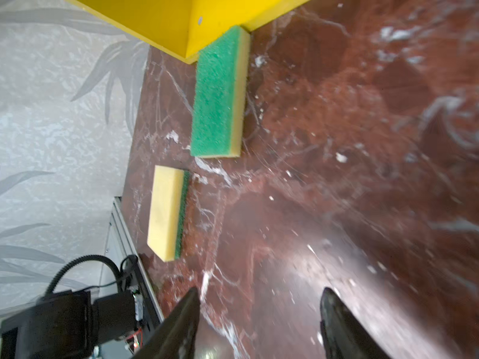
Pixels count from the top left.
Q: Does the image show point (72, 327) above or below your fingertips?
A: Below.
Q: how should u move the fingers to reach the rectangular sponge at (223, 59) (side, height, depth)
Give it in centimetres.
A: 3.1 cm to the left, 9.9 cm up and 17.1 cm forward.
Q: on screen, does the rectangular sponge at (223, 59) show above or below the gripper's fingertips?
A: Above.
